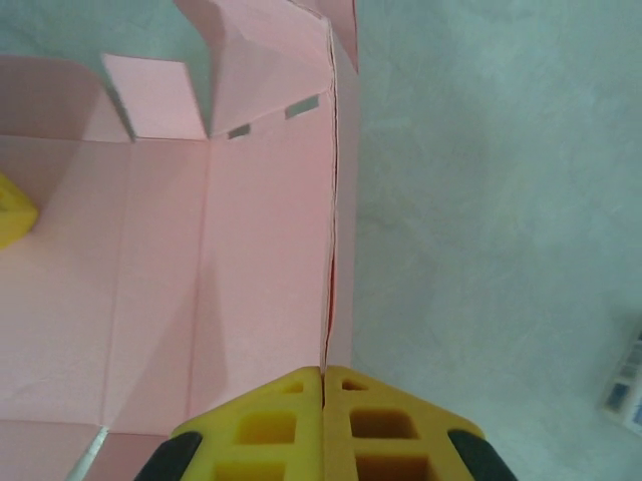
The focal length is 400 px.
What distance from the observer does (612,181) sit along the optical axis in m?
0.21

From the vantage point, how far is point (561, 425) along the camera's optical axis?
198mm

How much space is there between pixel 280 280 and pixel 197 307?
0.04 metres

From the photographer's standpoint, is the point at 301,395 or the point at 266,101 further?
the point at 266,101

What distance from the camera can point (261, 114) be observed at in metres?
0.20

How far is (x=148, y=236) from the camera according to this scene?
194 millimetres

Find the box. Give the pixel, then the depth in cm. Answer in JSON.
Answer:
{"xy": [251, 251], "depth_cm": 19.1}

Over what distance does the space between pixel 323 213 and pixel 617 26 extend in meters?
0.20

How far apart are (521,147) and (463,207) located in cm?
4.6

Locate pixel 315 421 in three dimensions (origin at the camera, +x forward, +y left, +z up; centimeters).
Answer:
(6.6, 0.0, -3.0)

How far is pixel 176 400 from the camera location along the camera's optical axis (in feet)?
0.61

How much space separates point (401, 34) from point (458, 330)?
15.9 cm

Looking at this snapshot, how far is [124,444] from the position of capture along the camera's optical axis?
0.586 ft

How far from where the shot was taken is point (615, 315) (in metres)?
0.20

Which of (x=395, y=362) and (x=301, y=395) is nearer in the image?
(x=301, y=395)

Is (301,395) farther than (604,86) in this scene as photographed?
No

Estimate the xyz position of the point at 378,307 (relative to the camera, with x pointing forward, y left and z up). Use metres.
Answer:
(0.199, -0.032, -0.033)

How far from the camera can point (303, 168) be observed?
7.52 inches
